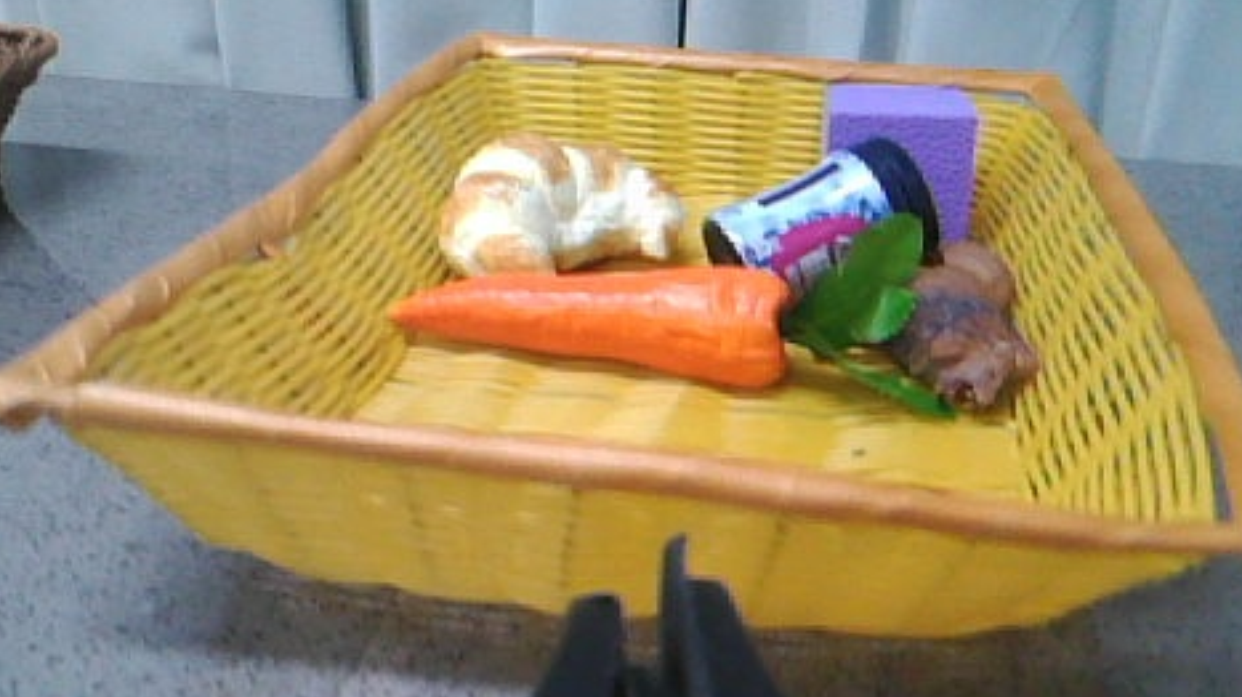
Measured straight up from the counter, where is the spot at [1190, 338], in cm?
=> About 6.9 centimetres
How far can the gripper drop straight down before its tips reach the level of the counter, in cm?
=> About 13.8 centimetres
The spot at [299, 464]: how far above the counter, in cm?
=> About 6.5 centimetres
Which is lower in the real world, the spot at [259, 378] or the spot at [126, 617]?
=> The spot at [126, 617]
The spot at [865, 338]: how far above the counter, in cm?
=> About 2.2 centimetres
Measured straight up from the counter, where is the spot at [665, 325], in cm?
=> About 3.2 centimetres
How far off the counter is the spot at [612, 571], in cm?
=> About 4.0 centimetres
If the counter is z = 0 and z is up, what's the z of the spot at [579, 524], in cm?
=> About 5.6 centimetres
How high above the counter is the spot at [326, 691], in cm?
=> About 0.0 centimetres
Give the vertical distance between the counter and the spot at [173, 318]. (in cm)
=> About 6.2 centimetres
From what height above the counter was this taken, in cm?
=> About 21.6 centimetres
